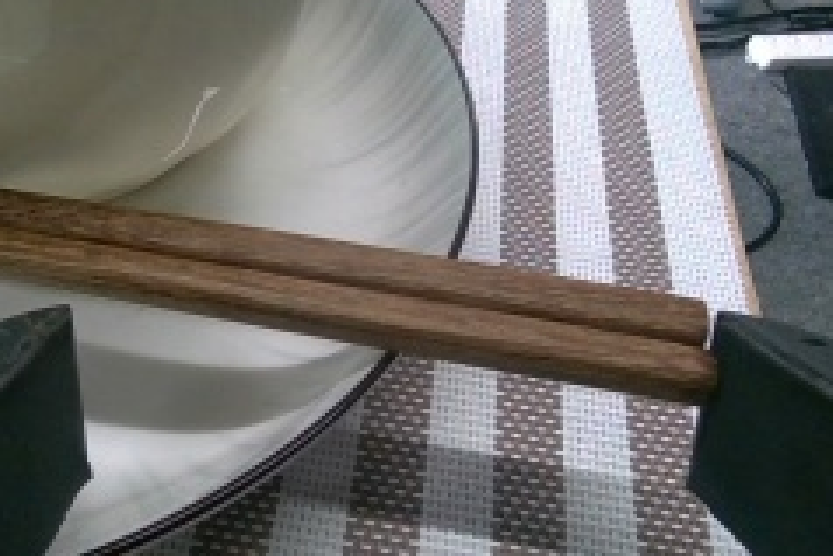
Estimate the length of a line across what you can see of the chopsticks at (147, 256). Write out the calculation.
True span ≈ 1.1 cm
Endpoints: (140, 299), (155, 213)
Apparent span = √((155 − 140)² + (299 − 213)²) = 87 px
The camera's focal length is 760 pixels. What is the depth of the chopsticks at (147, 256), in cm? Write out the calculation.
Distance from the camera = focal length × true span / apparent span = 760 × 1.1 / 87 = 9.6 cm
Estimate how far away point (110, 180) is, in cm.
12.5
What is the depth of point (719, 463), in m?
0.085
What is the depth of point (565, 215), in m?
0.162
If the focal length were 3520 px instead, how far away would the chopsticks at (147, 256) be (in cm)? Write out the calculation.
Distance from the camera = focal length × true span / apparent span = 3520 × 1.1 / 87 = 44.5 cm
